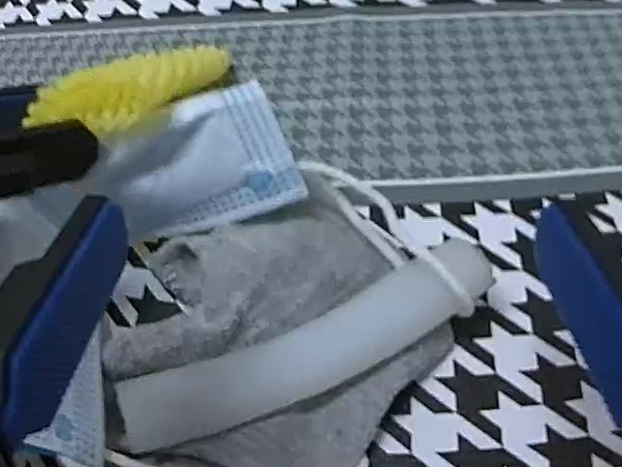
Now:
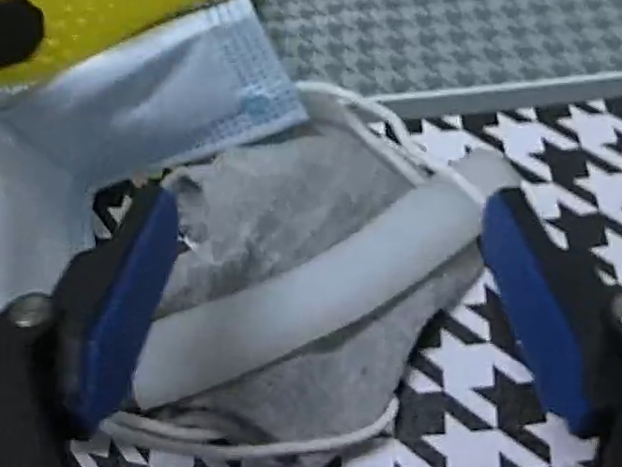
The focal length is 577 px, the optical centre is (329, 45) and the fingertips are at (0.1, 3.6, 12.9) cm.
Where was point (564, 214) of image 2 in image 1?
[530, 299]
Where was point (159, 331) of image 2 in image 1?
[149, 384]
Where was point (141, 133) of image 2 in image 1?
[151, 202]
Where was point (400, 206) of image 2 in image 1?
[380, 285]
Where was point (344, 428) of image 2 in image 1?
out of view
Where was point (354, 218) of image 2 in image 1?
[338, 294]
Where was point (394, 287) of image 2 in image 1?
[373, 356]
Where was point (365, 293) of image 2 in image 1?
[346, 361]
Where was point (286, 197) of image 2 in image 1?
[277, 272]
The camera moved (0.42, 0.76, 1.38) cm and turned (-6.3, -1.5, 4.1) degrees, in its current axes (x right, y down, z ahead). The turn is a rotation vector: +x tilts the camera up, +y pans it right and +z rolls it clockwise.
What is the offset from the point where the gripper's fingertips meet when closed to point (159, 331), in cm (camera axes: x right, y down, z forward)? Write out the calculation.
Match in image 1: (149, 384)
Lens distortion: too large to triangulate
Estimated depth ≈ 12.2 cm
Right of the camera ≈ -4.1 cm
Down from the camera ≈ 6.8 cm
Offset = (right, down, depth) - fingertips = (-4.1, 6.8, 12.2) - (0.1, 3.6, 12.9) = (-4.2, 3.2, -0.7) cm
Would closing now pinch that exact spot? no
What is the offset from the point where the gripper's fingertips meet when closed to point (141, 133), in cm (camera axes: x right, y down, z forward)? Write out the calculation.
Match in image 1: (151, 202)
Lens distortion: too large to triangulate
Estimated depth ≈ 15.5 cm
Right of the camera ≈ -5.3 cm
Down from the camera ≈ 2.5 cm
Offset = (right, down, depth) - fingertips = (-5.3, 2.5, 15.5) - (0.1, 3.6, 12.9) = (-5.4, -1.1, 2.6) cm
Would closing now pinch that exact spot? no
